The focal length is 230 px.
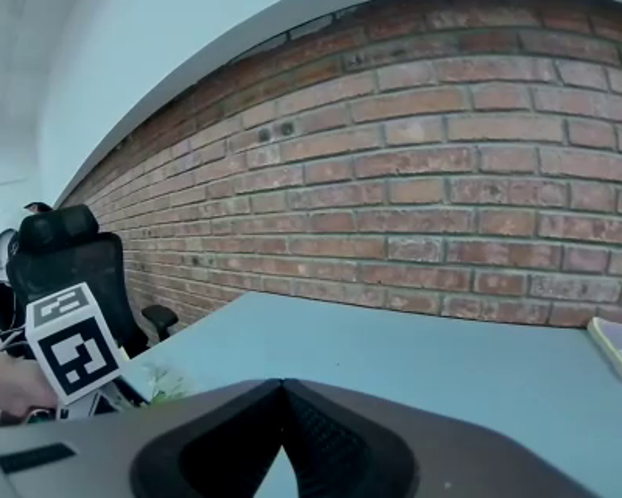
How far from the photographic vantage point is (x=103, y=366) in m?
0.133

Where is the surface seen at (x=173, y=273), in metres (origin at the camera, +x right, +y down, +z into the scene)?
(-0.602, 0.100, 0.924)

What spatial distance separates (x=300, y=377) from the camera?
33.6cm

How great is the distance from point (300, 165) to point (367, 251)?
25.5cm

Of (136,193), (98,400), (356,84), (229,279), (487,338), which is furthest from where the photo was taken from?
(136,193)

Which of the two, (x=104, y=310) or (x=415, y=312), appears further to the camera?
(x=104, y=310)

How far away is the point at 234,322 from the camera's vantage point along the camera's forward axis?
523 mm

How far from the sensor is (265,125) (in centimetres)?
56.8

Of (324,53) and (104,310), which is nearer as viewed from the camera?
(324,53)

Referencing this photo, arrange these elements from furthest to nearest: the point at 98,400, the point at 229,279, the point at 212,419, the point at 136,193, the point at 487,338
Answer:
the point at 136,193 → the point at 229,279 → the point at 487,338 → the point at 98,400 → the point at 212,419

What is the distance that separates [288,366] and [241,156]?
0.549 meters

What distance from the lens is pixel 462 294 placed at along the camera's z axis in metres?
0.449

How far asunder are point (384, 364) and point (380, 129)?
0.443 meters

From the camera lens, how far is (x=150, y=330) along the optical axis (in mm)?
1203

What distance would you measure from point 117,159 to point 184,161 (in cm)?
65.5

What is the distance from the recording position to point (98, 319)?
140mm

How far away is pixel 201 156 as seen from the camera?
2.274 feet

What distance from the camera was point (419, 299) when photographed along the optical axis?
1.619 ft

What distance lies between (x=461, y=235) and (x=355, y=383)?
341 millimetres

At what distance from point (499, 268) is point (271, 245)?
54.1cm

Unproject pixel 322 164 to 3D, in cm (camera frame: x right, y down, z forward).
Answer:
(2.8, -19.4, 52.7)

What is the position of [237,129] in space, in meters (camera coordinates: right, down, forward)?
(-0.201, -0.338, 0.608)

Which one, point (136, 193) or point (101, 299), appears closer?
point (101, 299)
